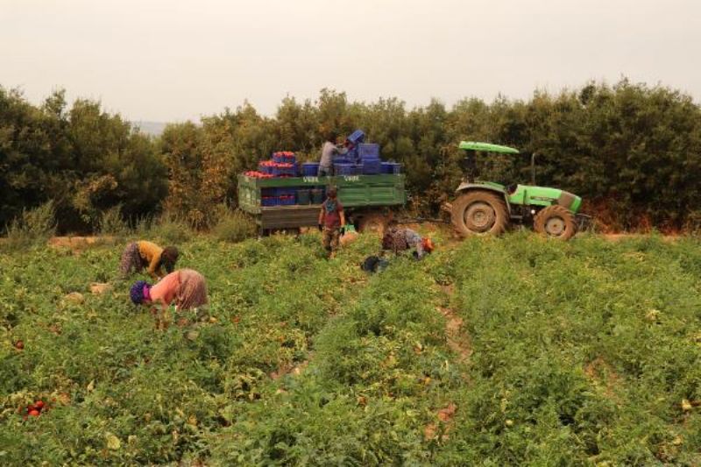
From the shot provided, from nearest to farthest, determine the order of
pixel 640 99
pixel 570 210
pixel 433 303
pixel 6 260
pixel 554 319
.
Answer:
1. pixel 554 319
2. pixel 433 303
3. pixel 6 260
4. pixel 570 210
5. pixel 640 99

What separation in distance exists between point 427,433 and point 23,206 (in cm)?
1602

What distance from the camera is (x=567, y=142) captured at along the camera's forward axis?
63.6 ft

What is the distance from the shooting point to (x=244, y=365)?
260 inches

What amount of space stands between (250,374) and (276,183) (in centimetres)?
904

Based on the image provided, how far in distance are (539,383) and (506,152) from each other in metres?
10.3

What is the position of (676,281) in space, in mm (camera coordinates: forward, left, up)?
(9438, -4716, -698)

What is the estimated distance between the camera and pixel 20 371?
6086 millimetres

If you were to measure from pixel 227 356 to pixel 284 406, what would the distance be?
2.10 m

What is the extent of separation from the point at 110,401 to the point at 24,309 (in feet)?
13.2

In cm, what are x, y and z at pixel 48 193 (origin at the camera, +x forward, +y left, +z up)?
(1792, 830, 111)

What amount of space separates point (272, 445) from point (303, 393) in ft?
2.17

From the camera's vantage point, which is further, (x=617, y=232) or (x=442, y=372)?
(x=617, y=232)

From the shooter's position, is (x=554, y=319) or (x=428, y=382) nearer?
(x=428, y=382)

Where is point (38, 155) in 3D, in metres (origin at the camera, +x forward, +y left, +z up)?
(17.89, 8.55, 2.14)

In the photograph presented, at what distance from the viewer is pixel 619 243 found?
14.1 m

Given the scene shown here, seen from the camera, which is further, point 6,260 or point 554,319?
point 6,260

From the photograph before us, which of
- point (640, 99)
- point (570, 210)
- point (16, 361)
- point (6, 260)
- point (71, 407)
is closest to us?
point (71, 407)

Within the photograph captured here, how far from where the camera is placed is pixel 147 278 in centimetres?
981

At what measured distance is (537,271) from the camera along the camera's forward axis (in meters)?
11.3

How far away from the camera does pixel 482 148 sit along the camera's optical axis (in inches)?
576

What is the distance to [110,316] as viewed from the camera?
791 centimetres

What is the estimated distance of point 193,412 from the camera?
553 cm
